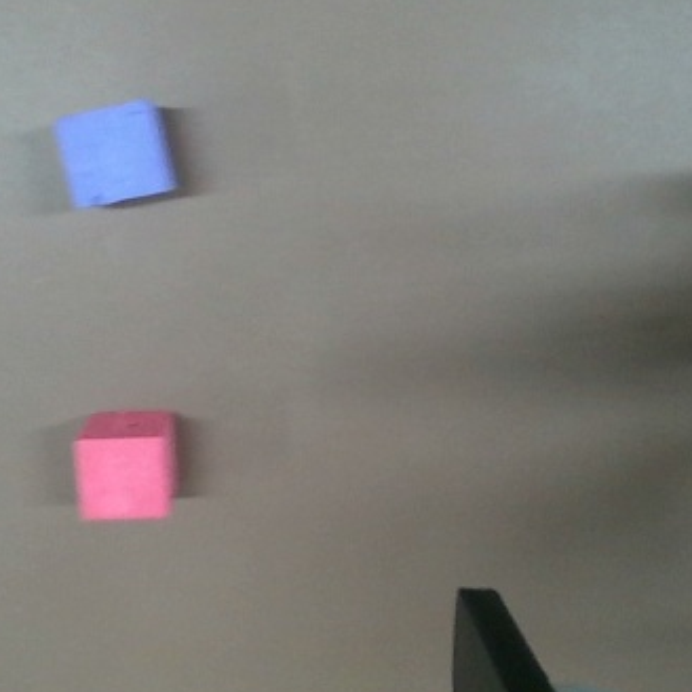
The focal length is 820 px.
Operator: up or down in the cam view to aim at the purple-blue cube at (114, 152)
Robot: Up
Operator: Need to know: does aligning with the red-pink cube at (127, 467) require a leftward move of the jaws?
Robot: Yes
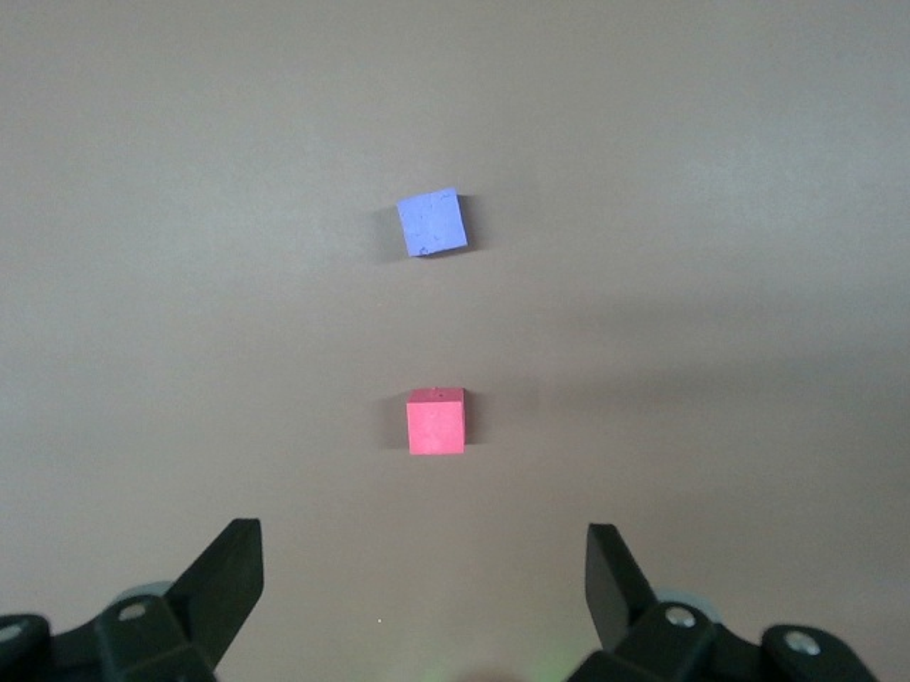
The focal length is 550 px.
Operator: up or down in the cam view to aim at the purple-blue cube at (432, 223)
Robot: Up
